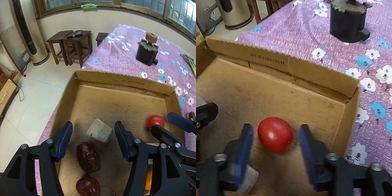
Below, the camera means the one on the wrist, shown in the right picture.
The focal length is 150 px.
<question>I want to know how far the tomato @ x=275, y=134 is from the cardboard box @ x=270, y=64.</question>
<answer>~8.1 centimeters</answer>
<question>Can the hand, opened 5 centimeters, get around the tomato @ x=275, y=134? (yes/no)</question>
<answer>yes</answer>
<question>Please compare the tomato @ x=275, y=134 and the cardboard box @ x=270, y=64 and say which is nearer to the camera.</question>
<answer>the tomato</answer>
